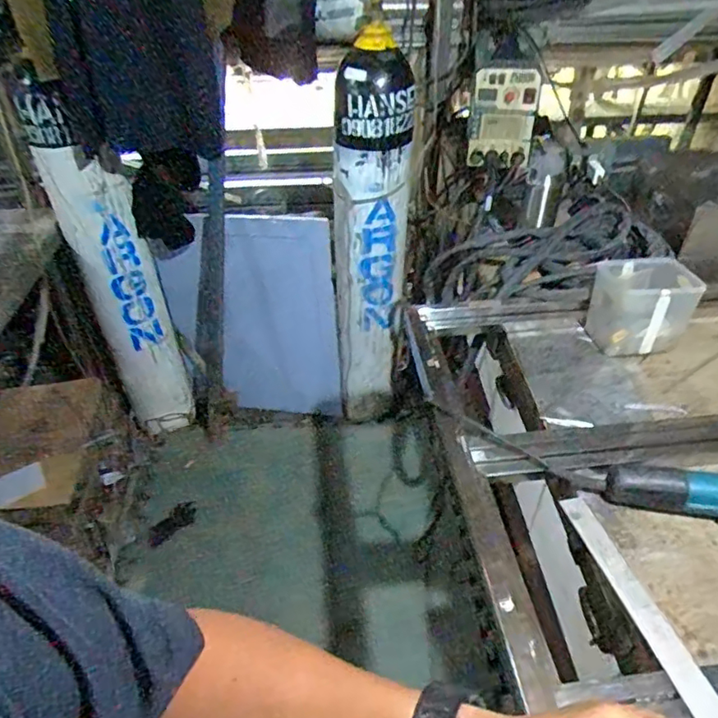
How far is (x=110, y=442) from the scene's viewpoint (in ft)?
6.336

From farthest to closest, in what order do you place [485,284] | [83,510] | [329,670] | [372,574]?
[83,510], [372,574], [485,284], [329,670]

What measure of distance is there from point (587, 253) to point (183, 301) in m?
1.187

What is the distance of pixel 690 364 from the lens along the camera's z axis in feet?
3.685

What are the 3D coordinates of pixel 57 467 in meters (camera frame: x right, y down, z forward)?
(-0.983, 0.353, 1.874)

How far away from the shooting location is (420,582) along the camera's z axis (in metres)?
1.563

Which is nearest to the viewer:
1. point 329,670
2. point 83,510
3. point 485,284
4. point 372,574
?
point 329,670

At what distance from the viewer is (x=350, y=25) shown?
1408mm

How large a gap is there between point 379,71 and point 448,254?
0.458m

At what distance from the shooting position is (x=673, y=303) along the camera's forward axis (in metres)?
1.075

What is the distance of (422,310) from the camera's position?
1205mm

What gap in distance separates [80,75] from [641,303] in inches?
52.59

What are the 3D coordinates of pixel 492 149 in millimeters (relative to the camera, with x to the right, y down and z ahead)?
(329, -515, 1414)

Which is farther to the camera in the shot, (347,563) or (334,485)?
(334,485)

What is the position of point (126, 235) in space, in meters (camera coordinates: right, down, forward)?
(-0.656, -0.349, 1.623)

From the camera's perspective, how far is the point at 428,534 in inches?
63.94

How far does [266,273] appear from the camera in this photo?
1785 mm

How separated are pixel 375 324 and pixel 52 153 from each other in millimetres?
997

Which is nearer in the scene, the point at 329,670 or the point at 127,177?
the point at 329,670

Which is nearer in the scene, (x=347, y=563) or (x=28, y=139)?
(x=28, y=139)

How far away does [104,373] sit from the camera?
1.958m

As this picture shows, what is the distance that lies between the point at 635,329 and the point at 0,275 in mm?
1707

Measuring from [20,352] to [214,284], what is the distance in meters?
0.819
